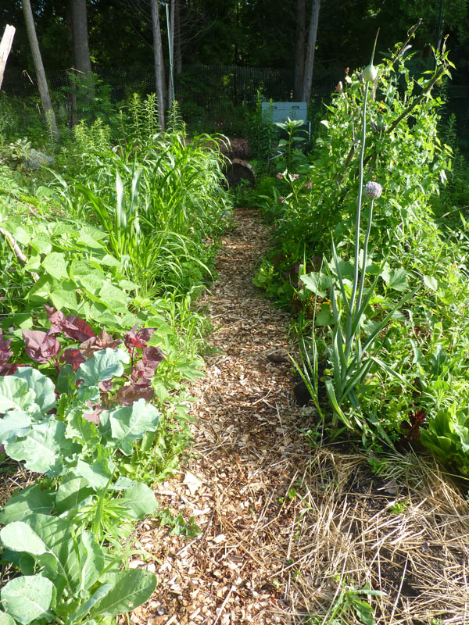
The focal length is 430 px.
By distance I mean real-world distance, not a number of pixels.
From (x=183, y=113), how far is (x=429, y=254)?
11902mm

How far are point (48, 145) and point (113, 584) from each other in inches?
285

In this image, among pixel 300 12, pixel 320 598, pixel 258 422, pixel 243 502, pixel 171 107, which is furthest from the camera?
pixel 300 12

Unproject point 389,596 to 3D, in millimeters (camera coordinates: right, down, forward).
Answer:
(449, 822, 1243)

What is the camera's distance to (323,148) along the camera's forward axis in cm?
316

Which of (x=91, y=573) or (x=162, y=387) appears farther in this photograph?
(x=162, y=387)

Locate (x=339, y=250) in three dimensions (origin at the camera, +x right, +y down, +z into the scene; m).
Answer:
(0.61, -0.36, 2.48)

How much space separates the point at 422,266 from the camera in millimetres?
2346

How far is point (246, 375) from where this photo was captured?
2168mm

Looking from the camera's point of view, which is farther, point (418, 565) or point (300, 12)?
point (300, 12)

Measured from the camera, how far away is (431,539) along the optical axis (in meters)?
1.40

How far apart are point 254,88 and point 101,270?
43.9 ft

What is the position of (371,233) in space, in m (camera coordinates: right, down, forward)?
(0.75, -0.44, 2.36)

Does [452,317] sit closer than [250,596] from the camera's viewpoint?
No

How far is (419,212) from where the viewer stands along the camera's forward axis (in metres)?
2.38

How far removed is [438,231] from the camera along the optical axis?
2.42 meters

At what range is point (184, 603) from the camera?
1227 mm

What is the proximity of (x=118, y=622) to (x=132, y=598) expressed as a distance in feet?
0.79

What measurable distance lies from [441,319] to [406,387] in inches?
20.6

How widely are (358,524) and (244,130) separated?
27.5 ft

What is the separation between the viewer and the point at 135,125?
426 cm

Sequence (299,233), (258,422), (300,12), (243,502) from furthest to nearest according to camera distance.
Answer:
(300,12)
(299,233)
(258,422)
(243,502)

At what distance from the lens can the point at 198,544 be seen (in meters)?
1.40
